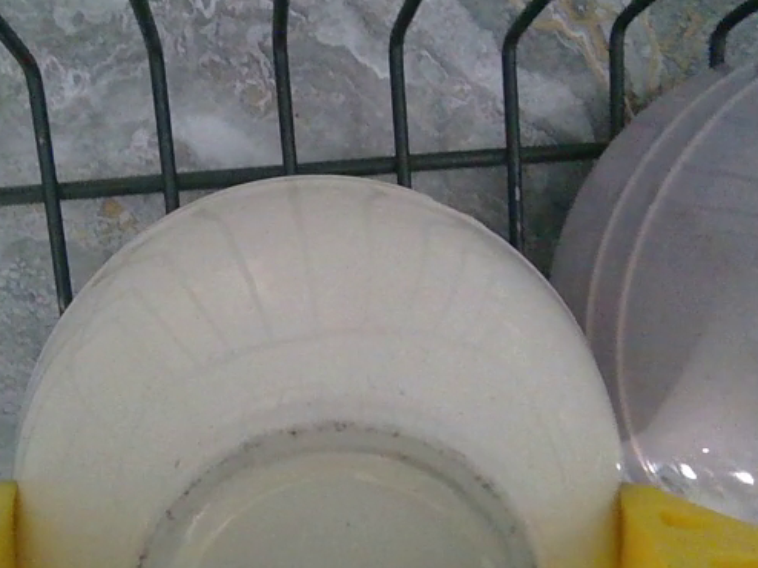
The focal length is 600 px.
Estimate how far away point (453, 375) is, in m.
0.074
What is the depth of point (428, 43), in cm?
15.1
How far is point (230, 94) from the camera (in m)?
0.148
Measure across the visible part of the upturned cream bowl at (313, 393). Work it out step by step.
Real size ≈ 8.3 cm
Edge pixels: (22, 422), (612, 422)
Size in the image = 612 - 22 = 590 px
